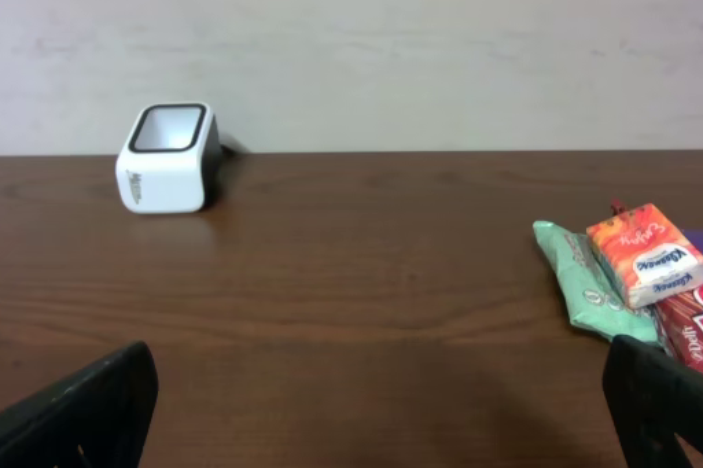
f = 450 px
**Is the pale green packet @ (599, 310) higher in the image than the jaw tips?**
Yes.

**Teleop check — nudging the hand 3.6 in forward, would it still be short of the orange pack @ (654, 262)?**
Yes.

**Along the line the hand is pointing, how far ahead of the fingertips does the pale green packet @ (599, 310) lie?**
Approx. 7.3 in.

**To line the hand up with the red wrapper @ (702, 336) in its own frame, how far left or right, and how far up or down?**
8.2 in to the right / 4.5 in down.

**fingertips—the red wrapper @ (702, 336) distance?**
Approx. 11.1 in.

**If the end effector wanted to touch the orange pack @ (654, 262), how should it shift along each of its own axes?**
7.6 in to the right / 3.3 in down / 7.7 in forward.

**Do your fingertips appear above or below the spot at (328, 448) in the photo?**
Above.

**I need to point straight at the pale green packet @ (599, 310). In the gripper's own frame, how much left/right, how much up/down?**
6.2 in to the right / 4.6 in down.

